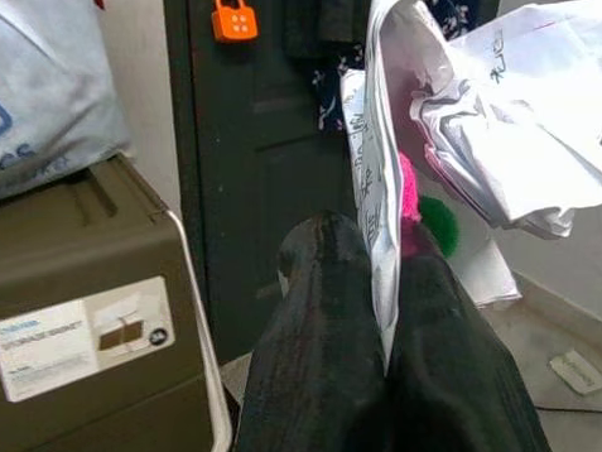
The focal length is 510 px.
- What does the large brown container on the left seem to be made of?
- Fabric, or something like it
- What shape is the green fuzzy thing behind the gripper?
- It looks round, like a ball.
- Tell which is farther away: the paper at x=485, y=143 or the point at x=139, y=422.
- The point at x=139, y=422.
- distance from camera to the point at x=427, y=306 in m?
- 0.066m.
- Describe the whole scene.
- A dark gripper reaches into a room with a dark door and pale walls, and crumpled white sheets with handwriting are at its tip. On the left is a brown storage container with a label, and a pale bag rests on top of it. Dark clothing with a light pattern hangs near the door, and an orange item hangs there too.
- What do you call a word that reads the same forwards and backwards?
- A palindrome
